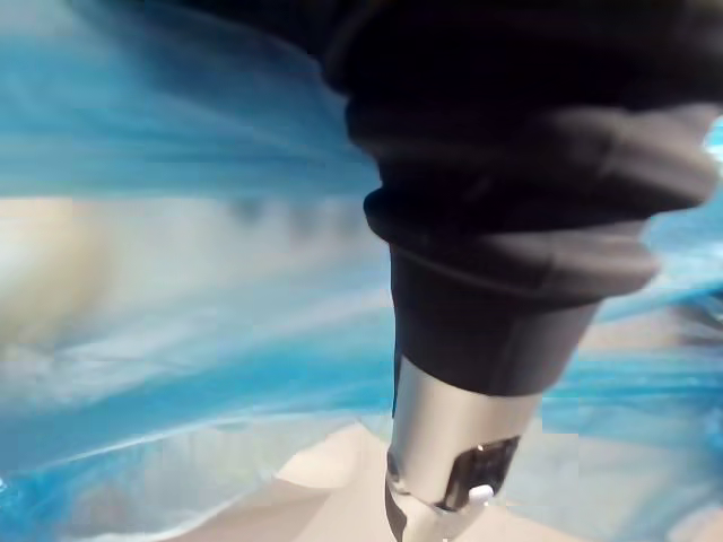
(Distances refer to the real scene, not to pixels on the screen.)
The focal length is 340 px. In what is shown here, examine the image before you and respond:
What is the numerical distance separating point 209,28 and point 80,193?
6.0 cm

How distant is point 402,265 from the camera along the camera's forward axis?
6.3 centimetres

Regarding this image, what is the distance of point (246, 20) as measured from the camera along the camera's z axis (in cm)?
8.1

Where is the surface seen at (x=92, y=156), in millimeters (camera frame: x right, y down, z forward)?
(-78, -35, 95)

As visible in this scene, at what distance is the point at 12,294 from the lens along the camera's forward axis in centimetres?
10.5

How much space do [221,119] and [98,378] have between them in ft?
0.356

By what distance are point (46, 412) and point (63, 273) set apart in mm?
59

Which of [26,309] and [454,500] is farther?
[26,309]

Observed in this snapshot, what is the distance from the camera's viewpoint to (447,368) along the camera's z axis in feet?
0.215

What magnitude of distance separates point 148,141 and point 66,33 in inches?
1.40

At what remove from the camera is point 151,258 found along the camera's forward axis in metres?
0.113

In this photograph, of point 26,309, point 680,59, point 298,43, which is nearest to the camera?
point 680,59

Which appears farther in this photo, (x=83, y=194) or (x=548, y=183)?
(x=83, y=194)

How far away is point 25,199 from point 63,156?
17 mm

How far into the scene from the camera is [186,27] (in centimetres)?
8.9

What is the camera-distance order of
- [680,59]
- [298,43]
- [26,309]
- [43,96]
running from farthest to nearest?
[26,309]
[43,96]
[298,43]
[680,59]

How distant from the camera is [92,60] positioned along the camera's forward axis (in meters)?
0.101

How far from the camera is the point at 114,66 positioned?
0.104 meters

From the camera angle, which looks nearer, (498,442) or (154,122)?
(498,442)

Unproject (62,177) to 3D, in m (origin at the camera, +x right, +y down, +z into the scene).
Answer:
(-0.086, -0.029, 0.095)

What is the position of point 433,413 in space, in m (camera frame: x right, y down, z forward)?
(0.014, 0.029, 0.075)

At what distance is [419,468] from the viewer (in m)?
0.083

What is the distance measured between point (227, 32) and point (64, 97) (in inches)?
1.97
